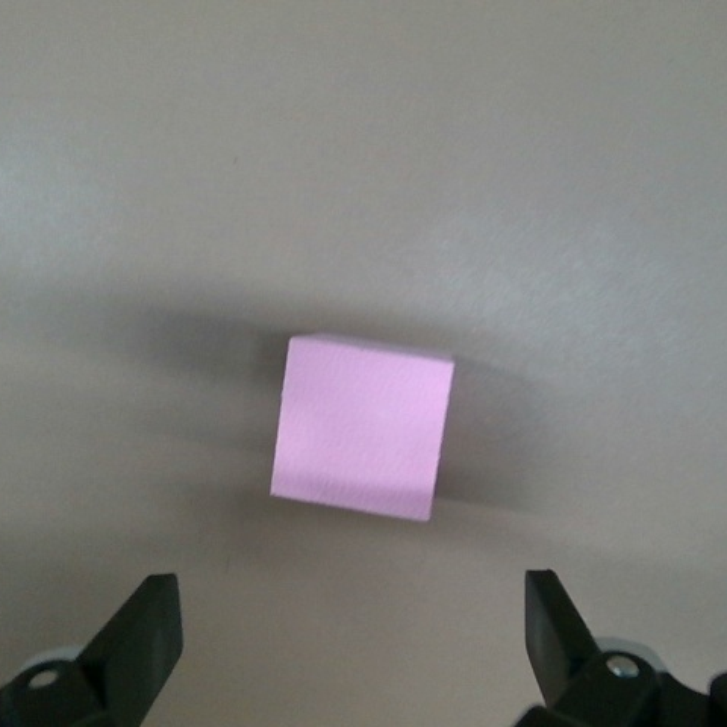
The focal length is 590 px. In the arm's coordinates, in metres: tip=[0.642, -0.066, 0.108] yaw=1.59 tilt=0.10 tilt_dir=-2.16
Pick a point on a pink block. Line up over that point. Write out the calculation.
Pink block: at (364, 402)
Where the gripper would land: (373, 520)
Gap right in the picture ≈ -0.002 m
Gap up in the picture ≈ 0.043 m
Picture right, in the arm's axes = (cos(yaw), sin(yaw)) = (cos(1.59), sin(1.59)) = (-0.019, 1.000)
Picture up, in the arm's axes = (-sin(yaw), cos(yaw)) = (-1.000, -0.019)
Move = gap right × picture right + gap up × picture up = -0.002 × (-0.019, 1.000) + 0.043 × (-1.000, -0.019) = (-0.043, -0.003) m
Goal = tip + move = (0.642, -0.066) + (-0.043, -0.003) = (0.599, -0.069) m
Distance to move = √((-0.043)² + (-0.003)²) = 0.043 m
Already lined up (within 0.02 m)? 0.043 ≥ 0.02, so no
